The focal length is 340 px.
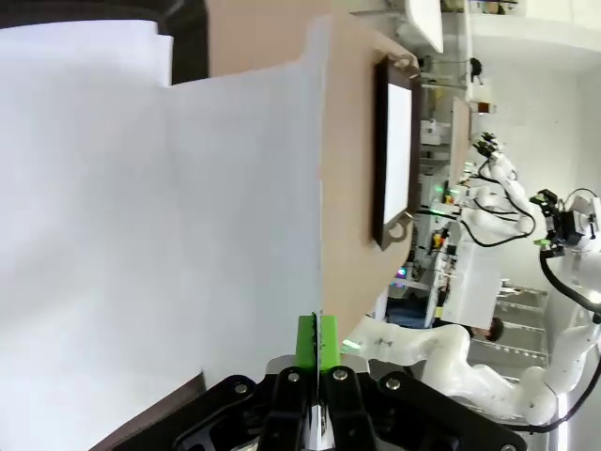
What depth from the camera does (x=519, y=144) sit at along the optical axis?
4.245 metres

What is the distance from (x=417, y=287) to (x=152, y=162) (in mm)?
2750

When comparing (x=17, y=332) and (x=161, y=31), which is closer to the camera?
(x=17, y=332)

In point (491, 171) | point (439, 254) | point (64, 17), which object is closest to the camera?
point (64, 17)

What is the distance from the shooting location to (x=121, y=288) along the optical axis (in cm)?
22.1

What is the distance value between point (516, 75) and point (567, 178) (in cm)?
174.0

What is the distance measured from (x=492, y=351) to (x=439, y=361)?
425.4cm

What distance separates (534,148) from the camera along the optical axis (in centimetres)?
413.8

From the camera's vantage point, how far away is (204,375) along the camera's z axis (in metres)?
0.308

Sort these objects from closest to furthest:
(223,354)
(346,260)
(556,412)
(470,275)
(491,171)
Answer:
(223,354) → (346,260) → (556,412) → (491,171) → (470,275)

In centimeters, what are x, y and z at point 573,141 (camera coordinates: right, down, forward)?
(410.1, -127.6, 373.3)

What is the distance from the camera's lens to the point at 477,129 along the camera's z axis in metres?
4.573

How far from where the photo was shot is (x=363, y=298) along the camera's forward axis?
0.700 meters

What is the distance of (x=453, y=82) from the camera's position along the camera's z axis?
3.809 m

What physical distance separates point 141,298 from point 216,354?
0.349 ft

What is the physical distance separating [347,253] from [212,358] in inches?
12.99

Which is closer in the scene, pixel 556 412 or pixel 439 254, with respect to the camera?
pixel 556 412

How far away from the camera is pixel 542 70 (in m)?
3.641

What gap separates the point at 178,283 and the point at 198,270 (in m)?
0.021

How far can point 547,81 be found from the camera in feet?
12.033

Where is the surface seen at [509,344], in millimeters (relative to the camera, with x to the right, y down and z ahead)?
(3137, 1737, 4136)

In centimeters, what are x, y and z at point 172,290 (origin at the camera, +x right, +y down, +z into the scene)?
(-10.3, 5.2, 26.3)

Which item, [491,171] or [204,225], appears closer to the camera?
[204,225]
